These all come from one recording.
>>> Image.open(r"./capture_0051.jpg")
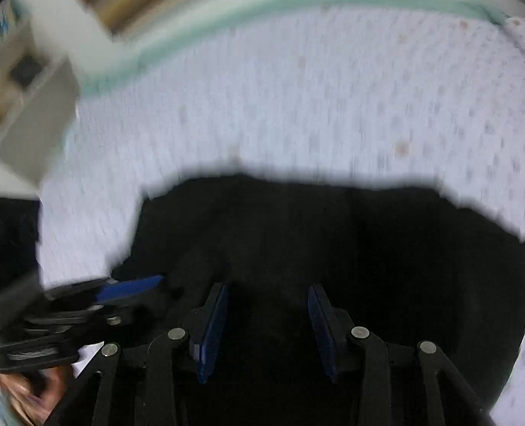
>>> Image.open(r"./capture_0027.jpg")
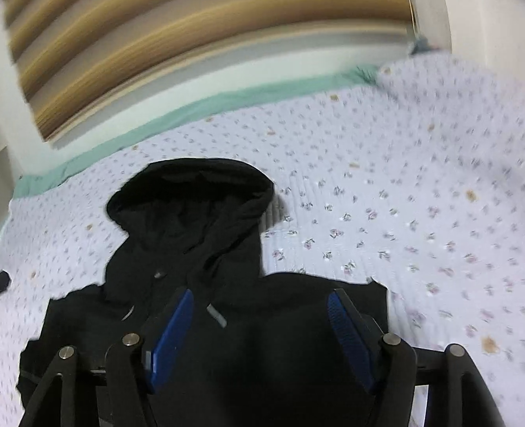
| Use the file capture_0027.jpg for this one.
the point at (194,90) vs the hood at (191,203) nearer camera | the hood at (191,203) |
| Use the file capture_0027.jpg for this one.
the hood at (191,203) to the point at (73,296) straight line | 24 centimetres |
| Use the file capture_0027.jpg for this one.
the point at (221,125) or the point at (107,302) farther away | the point at (221,125) |
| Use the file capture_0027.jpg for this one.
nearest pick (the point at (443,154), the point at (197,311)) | the point at (197,311) |
